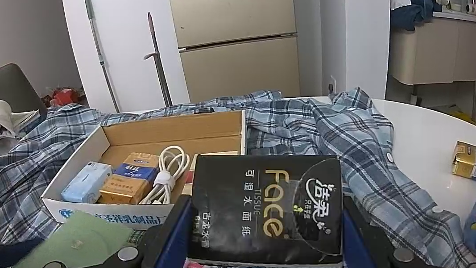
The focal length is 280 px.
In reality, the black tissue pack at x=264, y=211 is 2.3 inches wide.
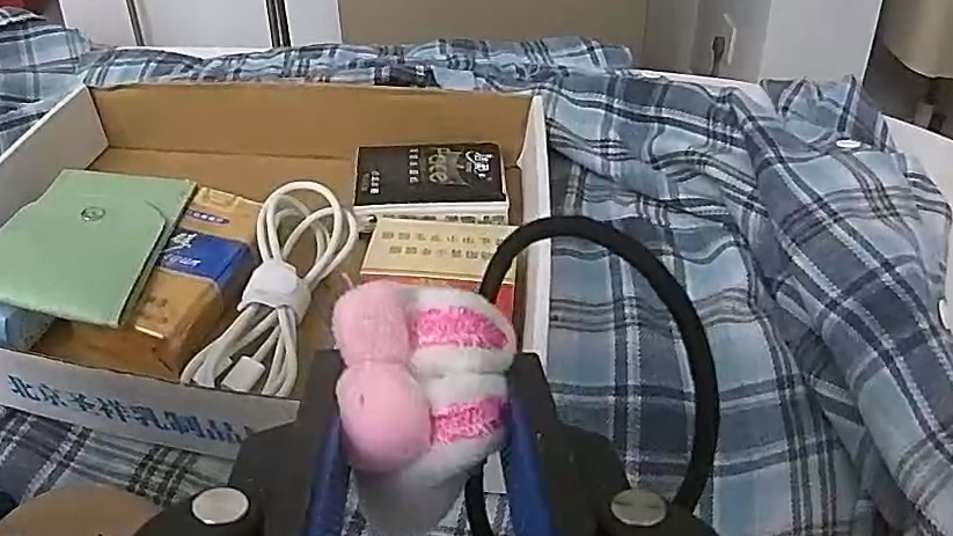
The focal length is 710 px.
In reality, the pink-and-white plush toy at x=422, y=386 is 0.9 inches wide.
